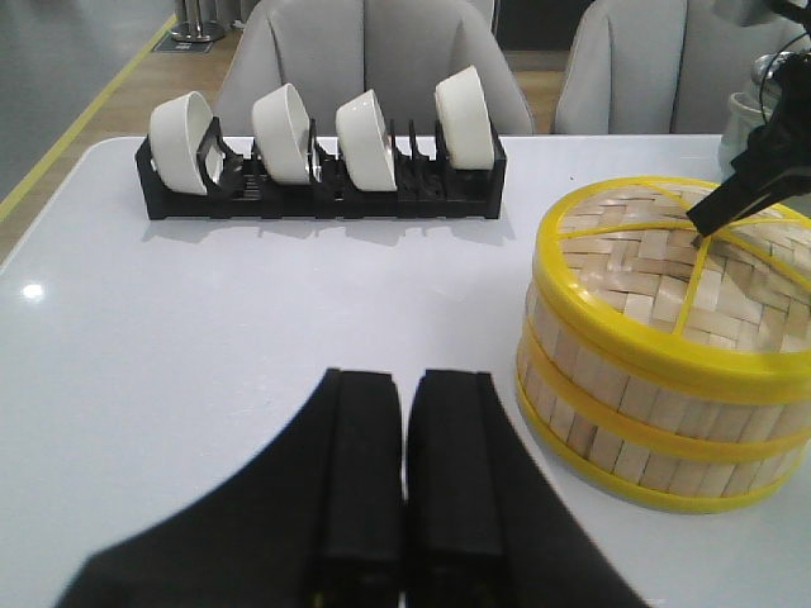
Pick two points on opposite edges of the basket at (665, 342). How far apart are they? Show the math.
Actual size ≈ 25.0 cm
Edge pixels: (664, 177), (664, 507)
Apparent size = 507 − 177 = 330 px
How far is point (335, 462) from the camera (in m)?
0.086
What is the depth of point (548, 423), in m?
0.462
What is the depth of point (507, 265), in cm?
66.2
